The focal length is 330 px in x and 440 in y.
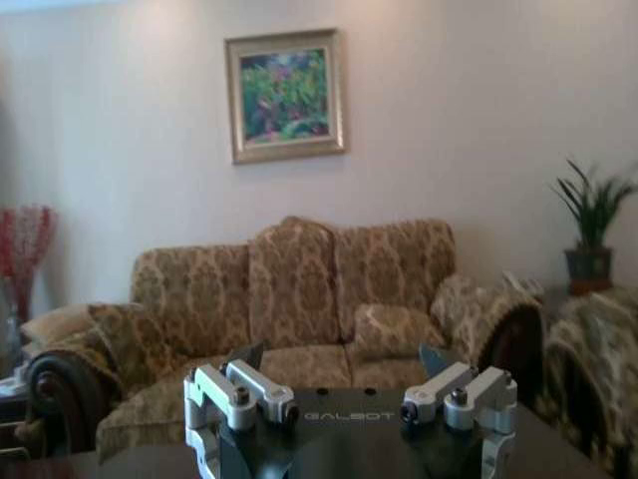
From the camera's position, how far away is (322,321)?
1.920 metres

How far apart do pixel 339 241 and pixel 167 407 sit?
1.133 metres

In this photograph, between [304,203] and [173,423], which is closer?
[173,423]

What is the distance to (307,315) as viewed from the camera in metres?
1.923

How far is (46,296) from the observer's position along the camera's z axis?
227.5 cm

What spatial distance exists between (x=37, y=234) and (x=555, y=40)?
372.9 cm

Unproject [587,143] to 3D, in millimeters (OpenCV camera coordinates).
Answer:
(1844, -540, 2236)

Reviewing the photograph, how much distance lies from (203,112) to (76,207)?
103.8 cm

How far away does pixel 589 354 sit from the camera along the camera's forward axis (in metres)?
1.126

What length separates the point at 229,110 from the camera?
223.5 cm

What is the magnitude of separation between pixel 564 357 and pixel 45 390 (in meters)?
2.119

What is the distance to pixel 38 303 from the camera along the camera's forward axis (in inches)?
89.58

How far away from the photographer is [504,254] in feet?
7.385

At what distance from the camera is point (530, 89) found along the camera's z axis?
7.327 feet

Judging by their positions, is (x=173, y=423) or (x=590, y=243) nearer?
(x=173, y=423)

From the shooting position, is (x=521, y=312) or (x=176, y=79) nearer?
(x=521, y=312)

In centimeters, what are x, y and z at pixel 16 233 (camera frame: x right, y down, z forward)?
(-205.7, -6.8, 214.5)

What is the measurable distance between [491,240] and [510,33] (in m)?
1.087

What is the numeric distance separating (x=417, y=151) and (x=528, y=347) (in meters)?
1.221

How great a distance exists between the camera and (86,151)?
2252 millimetres

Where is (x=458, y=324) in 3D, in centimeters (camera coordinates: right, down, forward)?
(64.5, 28.0, 154.1)
